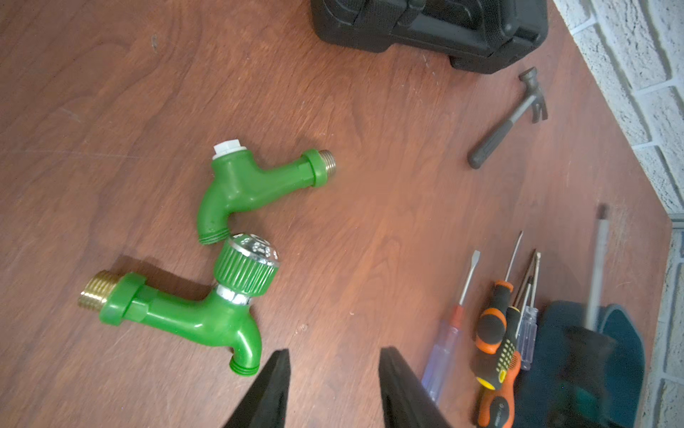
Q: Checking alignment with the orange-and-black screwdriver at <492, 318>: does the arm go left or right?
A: Pretty sure it's right.
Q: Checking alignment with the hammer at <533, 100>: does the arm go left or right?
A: Pretty sure it's right.
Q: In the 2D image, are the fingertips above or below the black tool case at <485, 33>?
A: The fingertips appear below the black tool case at <485, 33> in the 2D image.
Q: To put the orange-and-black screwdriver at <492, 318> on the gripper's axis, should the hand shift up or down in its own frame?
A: Move the gripper down.
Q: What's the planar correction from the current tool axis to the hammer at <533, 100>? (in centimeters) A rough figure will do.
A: The in-plane displacement from the gripper axis to the hammer at <533, 100> amounts to 26 cm right and 7 cm up.
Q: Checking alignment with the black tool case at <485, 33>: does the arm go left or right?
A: Pretty sure it's right.
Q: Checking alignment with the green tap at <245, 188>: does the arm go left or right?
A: Pretty sure it's left.
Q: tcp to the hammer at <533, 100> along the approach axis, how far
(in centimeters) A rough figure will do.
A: Looks like 29 cm.
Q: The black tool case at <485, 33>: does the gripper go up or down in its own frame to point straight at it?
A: The gripper should go up.
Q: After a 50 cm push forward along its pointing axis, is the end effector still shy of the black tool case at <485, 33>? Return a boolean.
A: false
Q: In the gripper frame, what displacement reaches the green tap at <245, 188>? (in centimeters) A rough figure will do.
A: The gripper should go 6 cm left, 3 cm up and 9 cm forward.
